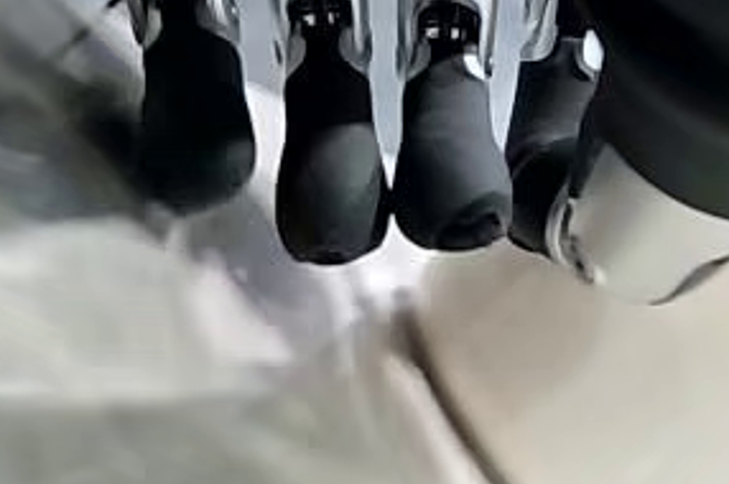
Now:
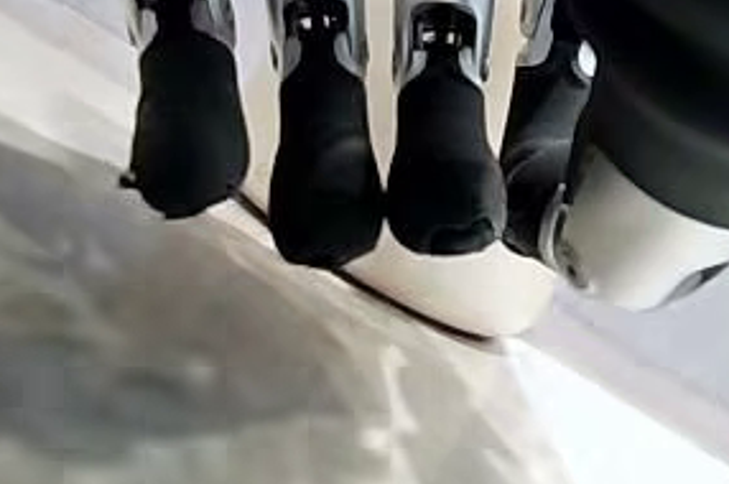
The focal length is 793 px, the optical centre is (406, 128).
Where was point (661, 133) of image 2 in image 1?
on the gripper
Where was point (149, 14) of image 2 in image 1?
on the gripper
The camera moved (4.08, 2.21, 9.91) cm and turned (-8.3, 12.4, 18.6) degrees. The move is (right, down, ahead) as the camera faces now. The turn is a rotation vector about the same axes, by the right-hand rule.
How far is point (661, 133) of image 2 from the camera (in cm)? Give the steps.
In image 1: it moves with the camera, so can't triangulate
Depth by eye ~ 7.1 cm
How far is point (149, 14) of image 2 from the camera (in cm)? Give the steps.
In image 1: it moves with the camera, so can't triangulate
Depth by eye ~ 10.8 cm
